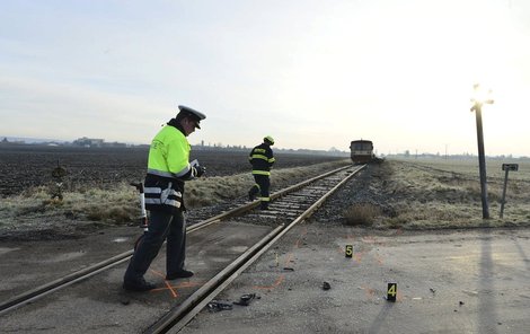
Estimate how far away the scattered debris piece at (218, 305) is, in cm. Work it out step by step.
Edges: (206, 305), (232, 307)
True size: about 27.4 cm
Size in the image = sqrt((232 - 206)^2 + (307 - 305)^2) = 26 px
Focal length: about 430 px
Depth = focal length * true size / size in the image = 430 * 27.4 / 26 = 453.2 cm
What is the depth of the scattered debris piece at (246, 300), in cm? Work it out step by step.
Edges: (235, 305), (255, 293)
True size: about 25.4 cm
Size in the image = sqrt((255 - 235)^2 + (305 - 293)^2) = 23 px
Depth = focal length * true size / size in the image = 430 * 25.4 / 23 = 474.9 cm
